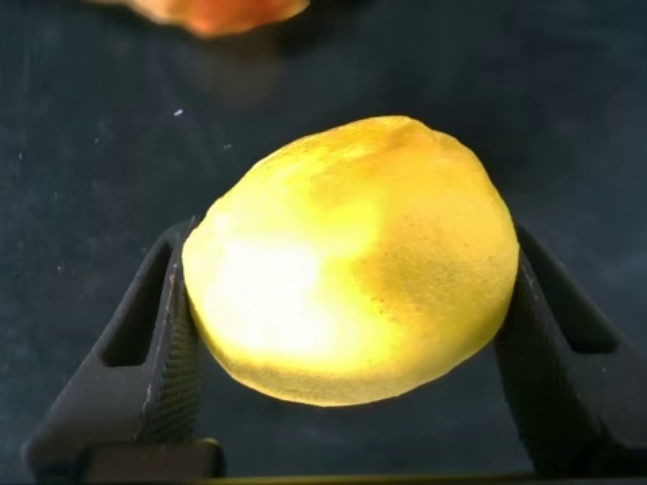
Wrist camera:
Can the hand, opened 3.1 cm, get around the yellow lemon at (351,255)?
no
